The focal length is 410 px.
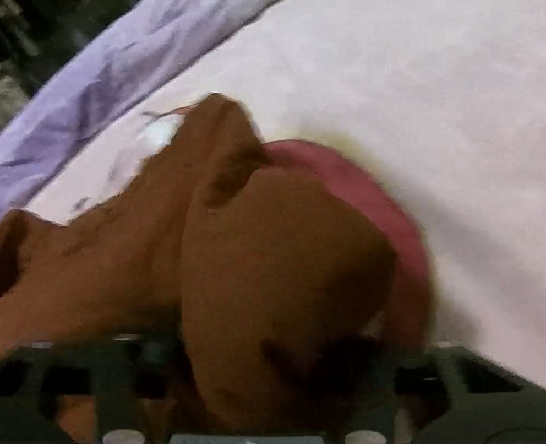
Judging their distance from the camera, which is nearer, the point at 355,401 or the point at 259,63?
the point at 355,401

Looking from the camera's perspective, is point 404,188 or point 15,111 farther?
point 15,111

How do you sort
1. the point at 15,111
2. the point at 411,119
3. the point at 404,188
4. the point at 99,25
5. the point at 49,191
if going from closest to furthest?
the point at 404,188 < the point at 411,119 < the point at 49,191 < the point at 15,111 < the point at 99,25

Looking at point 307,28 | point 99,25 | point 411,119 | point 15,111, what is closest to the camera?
point 411,119

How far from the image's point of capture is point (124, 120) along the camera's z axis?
506 millimetres

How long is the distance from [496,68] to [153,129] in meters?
0.33

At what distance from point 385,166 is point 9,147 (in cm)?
63.7

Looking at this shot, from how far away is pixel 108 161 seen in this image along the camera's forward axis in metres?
0.43

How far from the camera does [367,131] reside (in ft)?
0.68

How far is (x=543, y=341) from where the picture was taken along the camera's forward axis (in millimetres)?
96

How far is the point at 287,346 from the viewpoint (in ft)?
0.31

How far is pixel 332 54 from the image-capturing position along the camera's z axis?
0.974 ft

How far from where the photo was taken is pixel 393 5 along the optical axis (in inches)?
11.98

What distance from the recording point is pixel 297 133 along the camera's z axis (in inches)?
9.65

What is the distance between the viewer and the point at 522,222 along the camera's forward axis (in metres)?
0.12

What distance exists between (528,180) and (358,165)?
8.1cm

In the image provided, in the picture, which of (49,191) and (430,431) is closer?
(430,431)

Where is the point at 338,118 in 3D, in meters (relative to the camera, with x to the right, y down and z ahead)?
(0.038, -0.059, 0.230)

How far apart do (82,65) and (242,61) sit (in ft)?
1.43

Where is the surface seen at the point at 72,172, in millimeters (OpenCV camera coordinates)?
(-259, -65, 486)

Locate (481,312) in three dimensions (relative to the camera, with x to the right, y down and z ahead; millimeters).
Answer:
(65, 28, 115)

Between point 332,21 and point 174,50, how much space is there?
0.26 m

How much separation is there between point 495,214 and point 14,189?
0.64m
